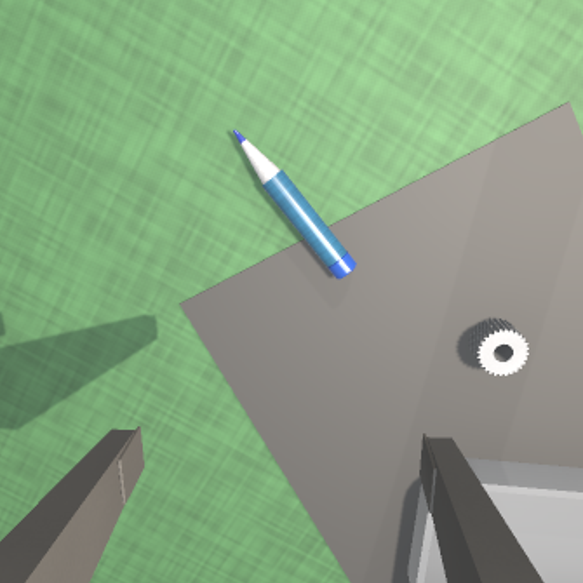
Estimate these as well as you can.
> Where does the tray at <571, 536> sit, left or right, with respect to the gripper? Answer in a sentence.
With the gripper as reference, the tray at <571, 536> sits to the right.
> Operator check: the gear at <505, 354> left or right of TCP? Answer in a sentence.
From the hand's current position, the gear at <505, 354> is to the right.
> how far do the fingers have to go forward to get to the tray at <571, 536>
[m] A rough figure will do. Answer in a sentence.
The axial distance from the jaws to the tray at <571, 536> is 0.22 meters.
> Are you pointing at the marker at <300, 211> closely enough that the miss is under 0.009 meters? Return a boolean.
False
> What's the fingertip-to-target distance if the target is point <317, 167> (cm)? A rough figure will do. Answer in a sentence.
Right now, point <317, 167> is 24 centimeters from the gripper tips.
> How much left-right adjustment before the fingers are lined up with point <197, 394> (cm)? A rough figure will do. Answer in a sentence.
The horizontal offset in the image from the tool tip to point <197, 394> is 8 centimeters to the left.
